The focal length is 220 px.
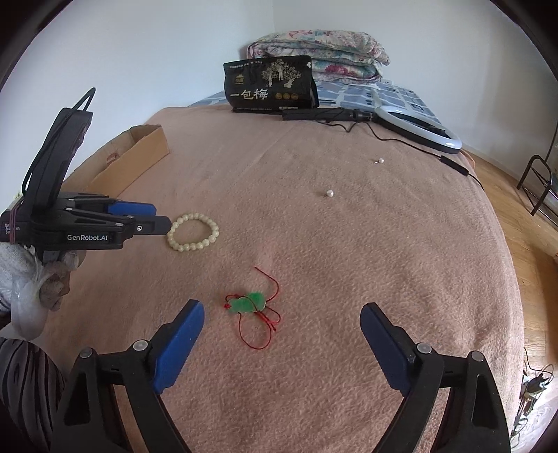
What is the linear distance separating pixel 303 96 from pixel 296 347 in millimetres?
481

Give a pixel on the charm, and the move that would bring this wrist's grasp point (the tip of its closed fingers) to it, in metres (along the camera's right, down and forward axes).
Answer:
(249, 303), offset (-0.026, 0.014, 0.042)

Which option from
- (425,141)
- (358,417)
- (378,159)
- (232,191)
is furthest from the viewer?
(425,141)

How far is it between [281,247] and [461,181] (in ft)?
1.169

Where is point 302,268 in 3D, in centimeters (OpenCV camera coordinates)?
(2.0, 2.4, 19.5)

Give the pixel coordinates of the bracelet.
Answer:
(193, 231)

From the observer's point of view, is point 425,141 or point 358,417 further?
point 425,141

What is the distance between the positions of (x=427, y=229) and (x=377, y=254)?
0.084 meters

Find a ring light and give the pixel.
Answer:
(418, 127)

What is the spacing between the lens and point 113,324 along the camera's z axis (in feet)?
0.523

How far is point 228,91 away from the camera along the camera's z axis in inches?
17.80

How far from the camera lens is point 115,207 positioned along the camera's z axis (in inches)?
7.13

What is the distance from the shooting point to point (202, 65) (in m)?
0.675

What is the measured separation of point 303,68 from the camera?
1.173ft

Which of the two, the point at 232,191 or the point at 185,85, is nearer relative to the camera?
the point at 232,191

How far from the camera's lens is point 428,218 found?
0.733 ft

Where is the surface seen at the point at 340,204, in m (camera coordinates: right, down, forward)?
(0.070, -0.044, 0.243)

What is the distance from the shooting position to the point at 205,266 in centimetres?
20.1

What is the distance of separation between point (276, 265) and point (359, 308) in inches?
3.31

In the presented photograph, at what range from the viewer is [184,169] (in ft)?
1.050
